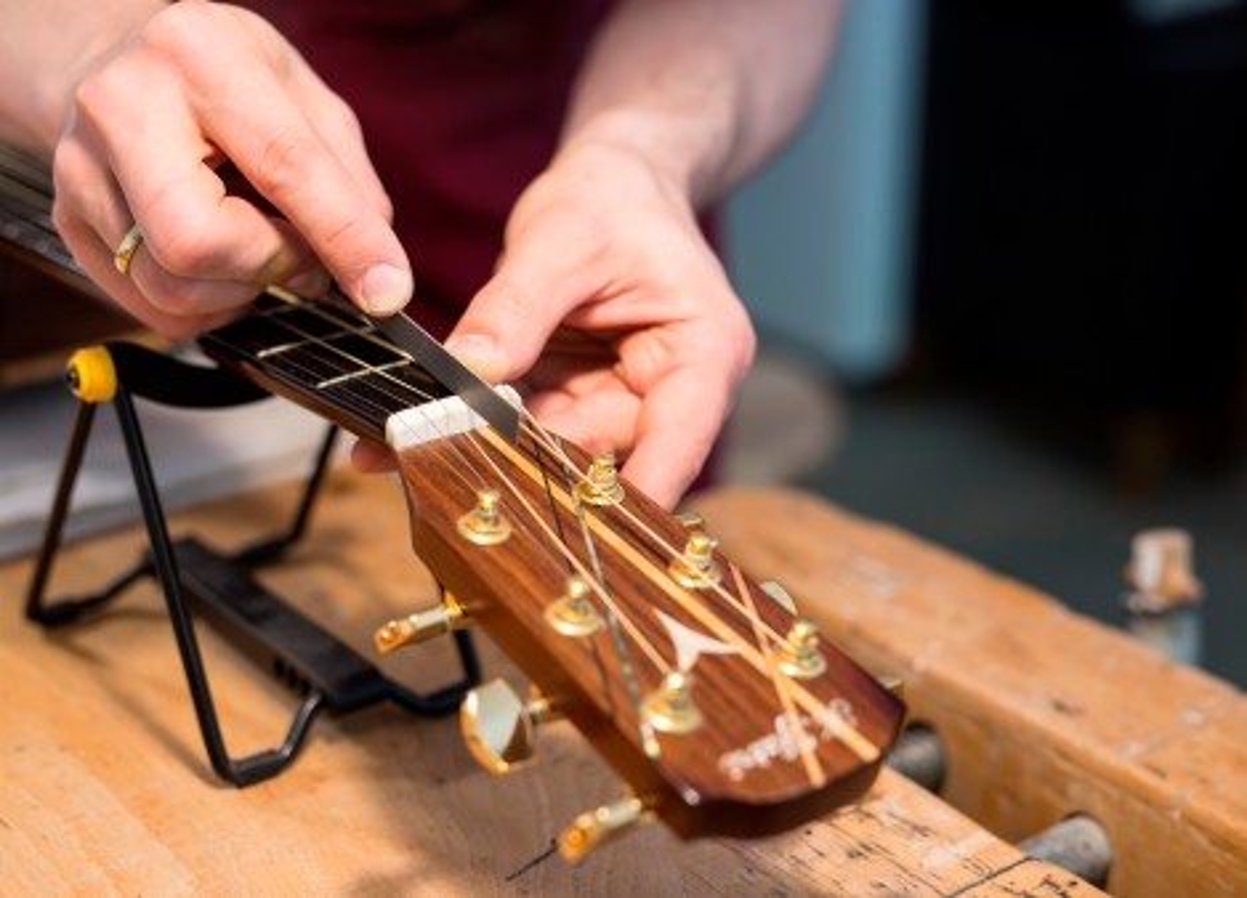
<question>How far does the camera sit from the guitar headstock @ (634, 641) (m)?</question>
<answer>0.632 metres</answer>
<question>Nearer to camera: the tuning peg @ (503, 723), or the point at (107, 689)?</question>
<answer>the tuning peg @ (503, 723)</answer>
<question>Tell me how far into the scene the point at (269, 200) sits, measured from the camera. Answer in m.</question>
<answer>0.769 metres</answer>
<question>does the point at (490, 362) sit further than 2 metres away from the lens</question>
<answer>no</answer>
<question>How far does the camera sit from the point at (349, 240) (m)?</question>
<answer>0.765 metres</answer>
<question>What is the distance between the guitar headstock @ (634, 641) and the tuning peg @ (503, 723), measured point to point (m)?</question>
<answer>0.039 metres</answer>
